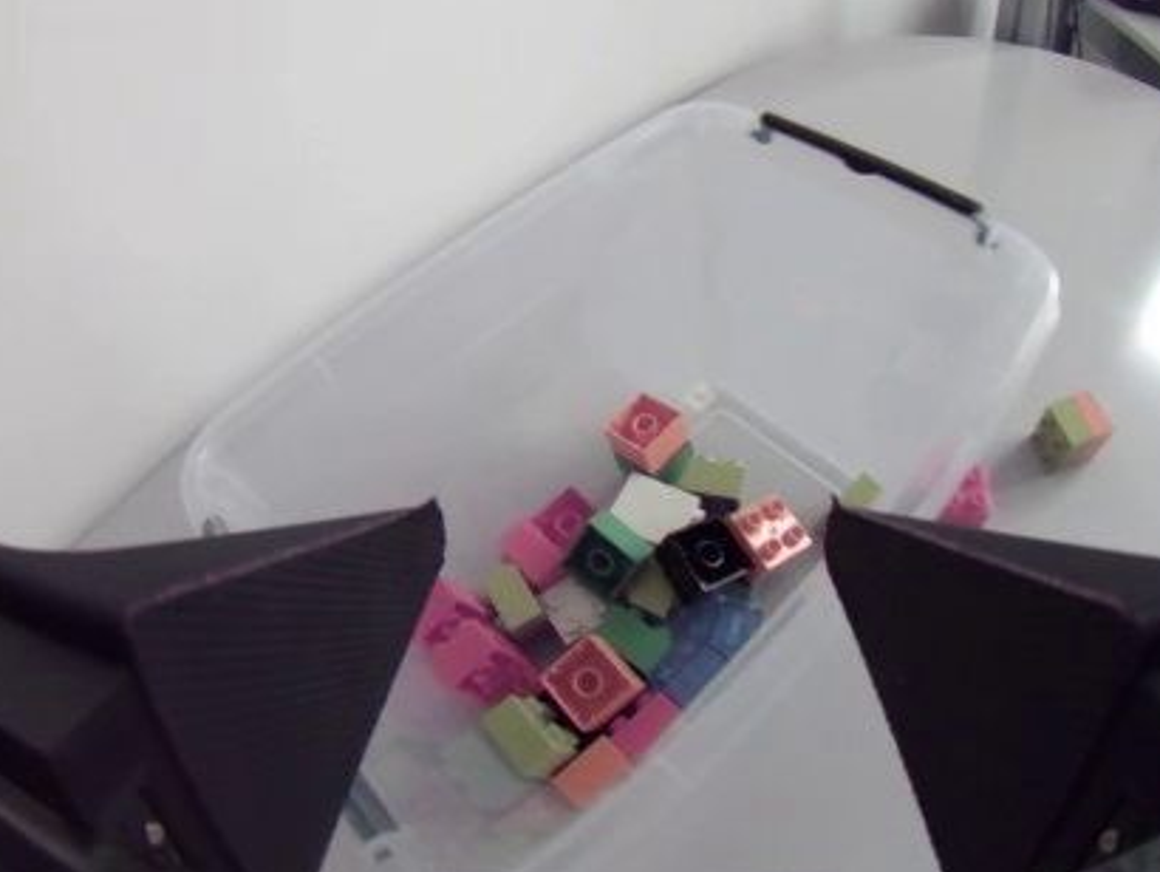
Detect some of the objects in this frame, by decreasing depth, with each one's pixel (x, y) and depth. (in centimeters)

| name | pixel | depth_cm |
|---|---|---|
| pink toy block | [646, 431] | 33.1 |
| pink toy block | [538, 545] | 30.5 |
| pink toy block | [971, 505] | 30.1 |
| pink toy block | [768, 530] | 28.7 |
| pink toy block | [448, 604] | 26.5 |
| pink toy block | [589, 680] | 25.1 |
| pink toy block | [476, 661] | 25.1 |
| pink toy block | [652, 714] | 24.6 |

